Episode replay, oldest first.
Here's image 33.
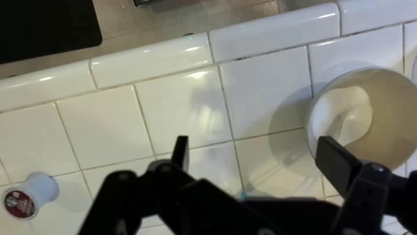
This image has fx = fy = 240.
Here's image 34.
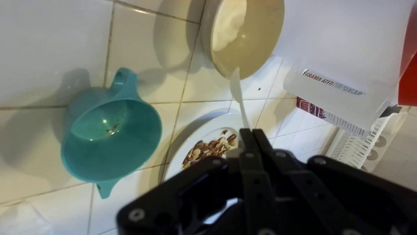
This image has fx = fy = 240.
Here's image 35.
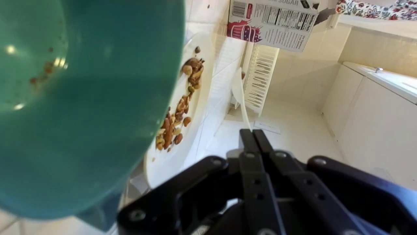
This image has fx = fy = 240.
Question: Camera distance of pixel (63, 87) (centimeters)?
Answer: 12.1

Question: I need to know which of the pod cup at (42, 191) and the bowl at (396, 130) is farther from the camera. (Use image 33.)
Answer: pod cup

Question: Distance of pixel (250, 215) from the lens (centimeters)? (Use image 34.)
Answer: 7.6

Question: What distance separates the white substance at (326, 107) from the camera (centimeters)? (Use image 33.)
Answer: 29.5

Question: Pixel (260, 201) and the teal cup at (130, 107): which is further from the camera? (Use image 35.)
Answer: teal cup at (130, 107)

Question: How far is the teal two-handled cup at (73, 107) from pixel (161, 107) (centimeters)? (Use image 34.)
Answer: 11.8

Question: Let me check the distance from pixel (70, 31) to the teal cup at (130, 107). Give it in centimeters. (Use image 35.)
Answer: 4.6

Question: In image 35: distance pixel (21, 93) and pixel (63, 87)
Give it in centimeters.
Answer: 1.8

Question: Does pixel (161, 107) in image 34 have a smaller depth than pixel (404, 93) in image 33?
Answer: No.

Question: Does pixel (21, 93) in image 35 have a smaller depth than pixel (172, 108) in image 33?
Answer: Yes.

